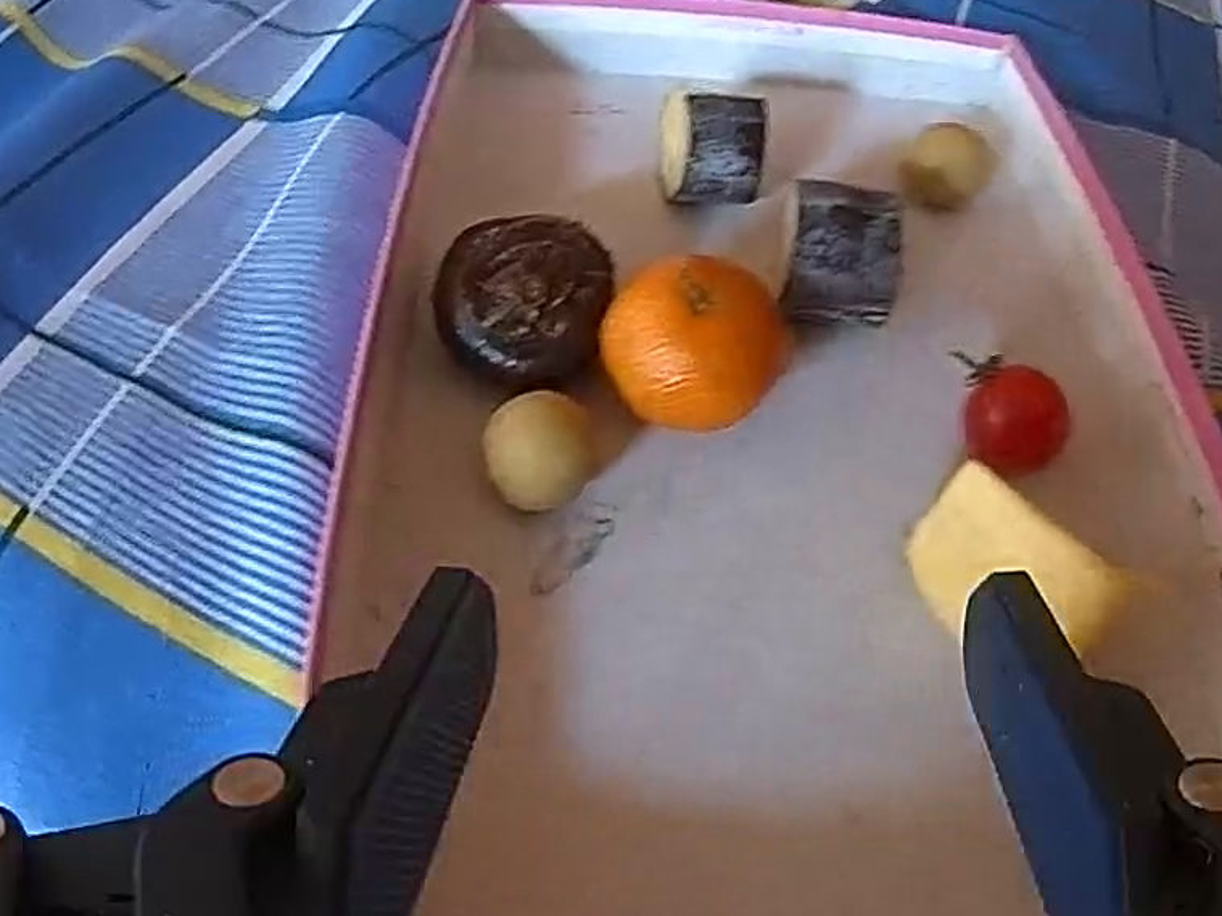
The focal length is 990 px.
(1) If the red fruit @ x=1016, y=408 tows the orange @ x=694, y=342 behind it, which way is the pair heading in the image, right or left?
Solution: right
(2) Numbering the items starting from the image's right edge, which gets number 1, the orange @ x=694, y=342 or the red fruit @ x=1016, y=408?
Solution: the red fruit
